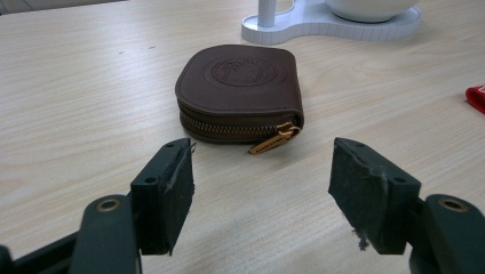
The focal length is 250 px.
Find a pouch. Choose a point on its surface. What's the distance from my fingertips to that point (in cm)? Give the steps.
Where the fingertips would meet: at (263, 153), depth ≈ 11.4 cm
Pouch: at (240, 93), depth ≈ 16.3 cm
Ahead = object depth - fingertip depth = 16.3 - 11.4 = 4.9 cm
Right of the fingertips ≈ -1.1 cm
Down from the fingertips ≈ -3.6 cm
Total distance = √(ahead² + right² + down²) = √(4.9² + (-1.1)² + (-3.6)²) = 6.2 cm
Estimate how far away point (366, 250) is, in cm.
11.7
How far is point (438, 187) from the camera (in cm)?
14.4
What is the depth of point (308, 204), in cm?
13.4
